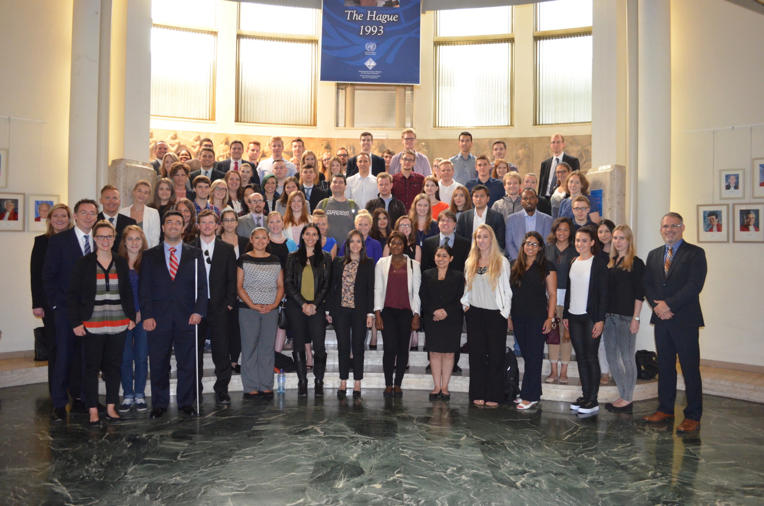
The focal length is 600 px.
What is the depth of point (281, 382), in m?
6.383
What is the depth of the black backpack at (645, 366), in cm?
678.5
